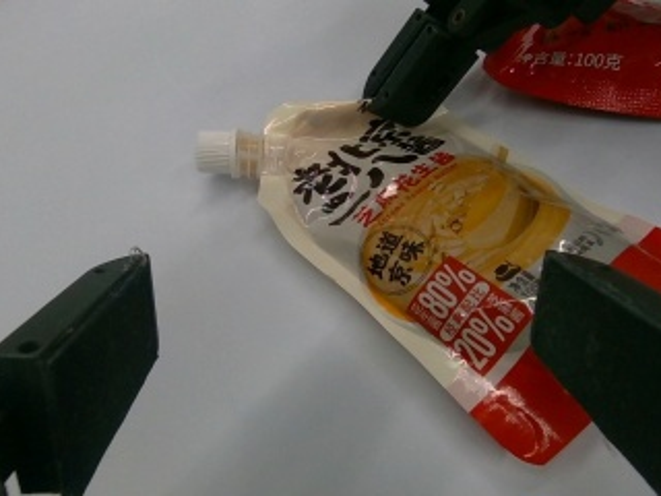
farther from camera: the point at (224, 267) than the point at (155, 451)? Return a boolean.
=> true
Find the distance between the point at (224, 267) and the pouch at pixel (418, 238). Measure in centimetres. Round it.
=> ~7 cm
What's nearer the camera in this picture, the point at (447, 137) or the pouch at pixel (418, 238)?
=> the pouch at pixel (418, 238)
